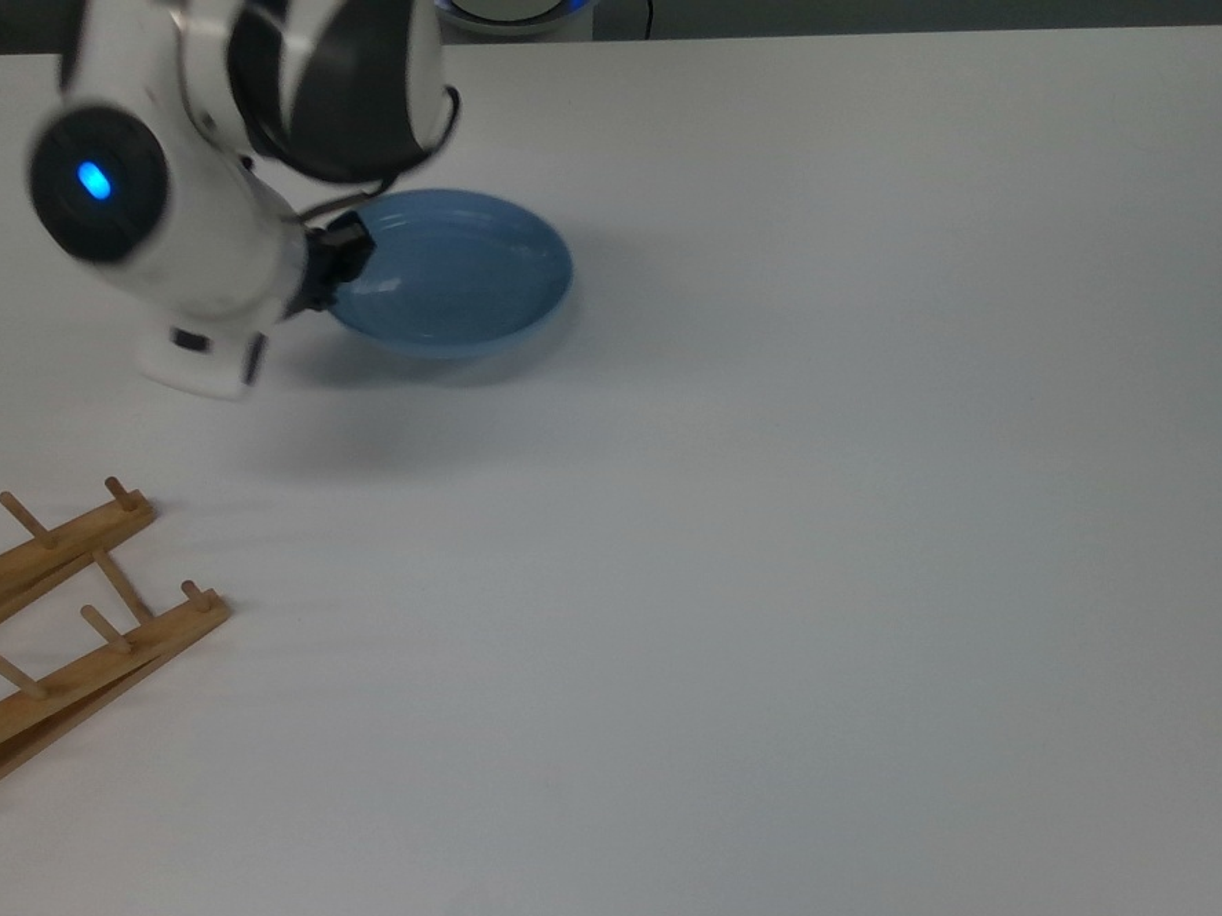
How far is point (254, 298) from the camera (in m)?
0.685
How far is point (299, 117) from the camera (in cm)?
59.3
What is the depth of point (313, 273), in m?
0.765
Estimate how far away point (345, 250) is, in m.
0.826
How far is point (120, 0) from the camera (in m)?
0.581
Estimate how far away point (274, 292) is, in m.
0.702
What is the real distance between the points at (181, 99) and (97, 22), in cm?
5.6
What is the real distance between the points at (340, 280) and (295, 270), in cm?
14.7
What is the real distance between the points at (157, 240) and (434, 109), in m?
0.150
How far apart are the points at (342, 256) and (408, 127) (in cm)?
25.5
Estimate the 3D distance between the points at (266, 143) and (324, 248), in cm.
18.3
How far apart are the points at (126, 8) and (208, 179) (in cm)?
8.9
